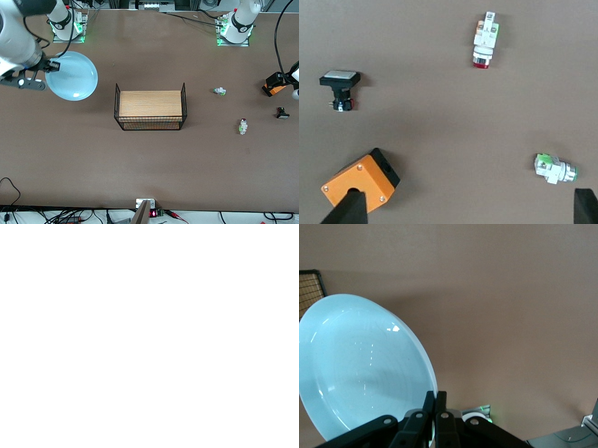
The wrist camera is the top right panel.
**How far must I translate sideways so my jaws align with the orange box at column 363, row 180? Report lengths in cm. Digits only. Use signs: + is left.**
18.4

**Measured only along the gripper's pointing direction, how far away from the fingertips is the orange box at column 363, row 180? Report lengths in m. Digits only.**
0.340

